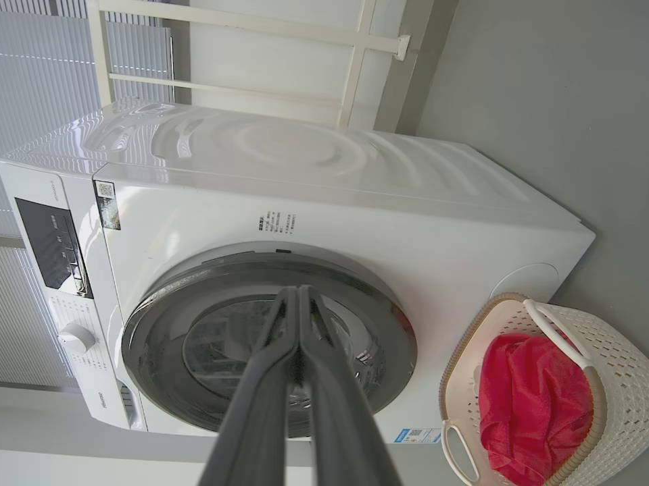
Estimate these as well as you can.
Query: Which of the spot at pixel [641, 392] or the spot at pixel [539, 201] is the shorter distance from the camera?
Result: the spot at pixel [641, 392]
Query: From this vantage point, how far off is the spot at pixel [408, 259]?
Result: about 0.474 meters
Query: For the spot at pixel [78, 19] and the spot at pixel [539, 468], how much farther from the camera is the first?
Result: about 0.600 meters
Query: How far is the spot at pixel [644, 177] from where the picture was taken?
Result: about 0.503 meters
Query: distance from camera to the spot at pixel [211, 73]?
Result: about 1.116 meters
